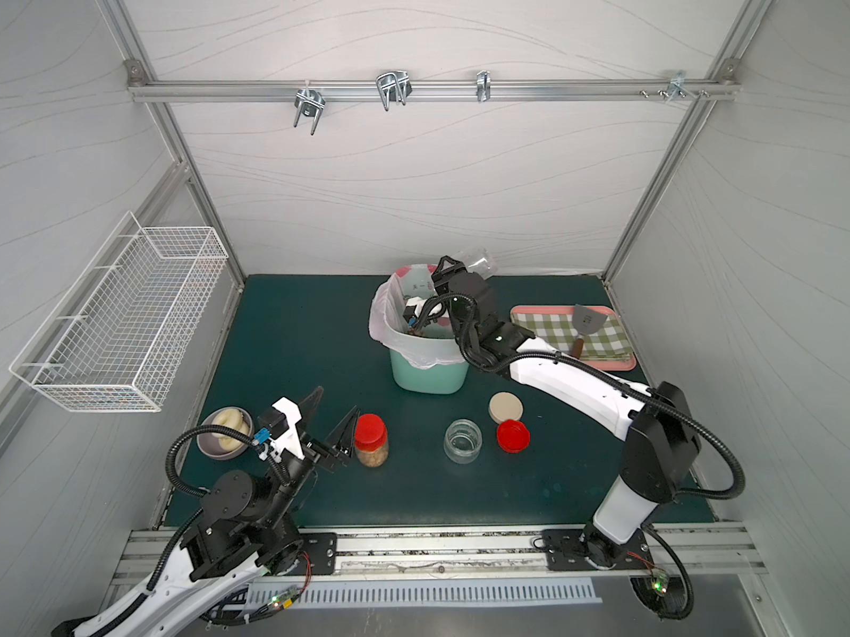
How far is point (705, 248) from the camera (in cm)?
88.2
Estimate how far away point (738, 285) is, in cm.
79.4
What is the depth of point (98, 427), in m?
0.69
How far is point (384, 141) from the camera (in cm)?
93.7
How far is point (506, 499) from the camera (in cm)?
82.2
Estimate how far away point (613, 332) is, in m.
1.09
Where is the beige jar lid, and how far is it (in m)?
(504, 405), 0.942 m
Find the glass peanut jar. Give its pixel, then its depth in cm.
(463, 438), 90.4 cm
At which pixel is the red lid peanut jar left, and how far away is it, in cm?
(370, 440), 77.3 cm
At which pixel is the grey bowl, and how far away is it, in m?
(210, 445), 0.854 m
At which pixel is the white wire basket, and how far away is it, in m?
(128, 332), 0.702 m
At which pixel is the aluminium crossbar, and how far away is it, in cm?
(635, 90), 81.3 cm
